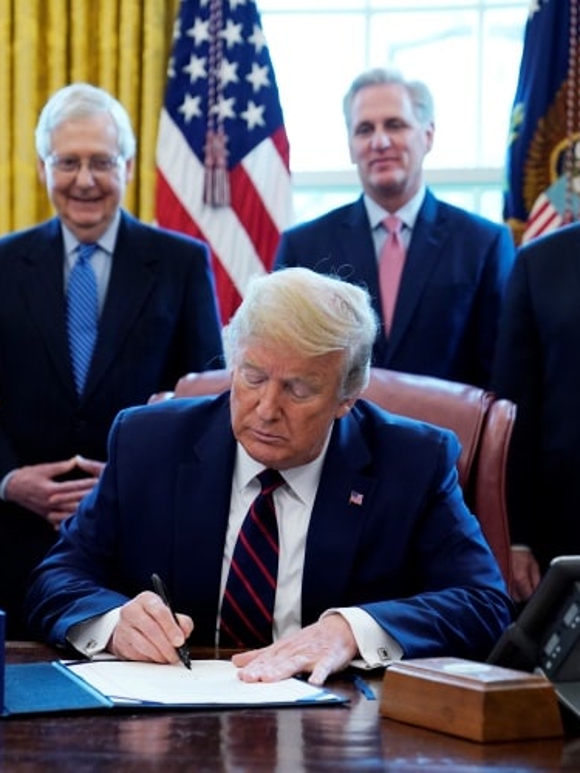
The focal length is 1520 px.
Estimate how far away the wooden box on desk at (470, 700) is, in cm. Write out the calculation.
Opposite edges: (382, 684), (561, 717)
True size ≈ 25.6 cm
Size in pixels = √((561 - 382)² + (717 - 684)²) = 182 px
Depth = focal length × true size / size in pixels = 1520 × 25.6 / 182 = 213.8 cm
